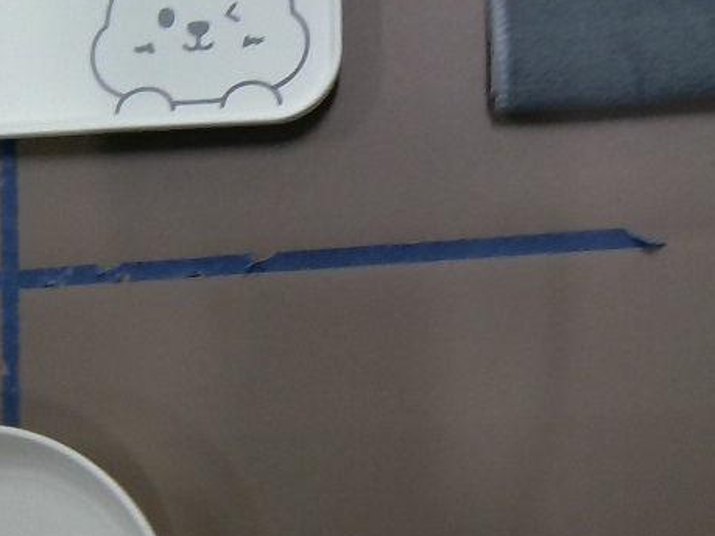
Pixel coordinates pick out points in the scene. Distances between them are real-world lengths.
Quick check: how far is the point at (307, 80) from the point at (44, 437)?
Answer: Around 21.9 cm
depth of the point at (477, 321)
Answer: Around 33.8 cm
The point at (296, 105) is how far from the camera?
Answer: Around 35.3 cm
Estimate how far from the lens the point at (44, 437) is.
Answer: Around 36.4 cm
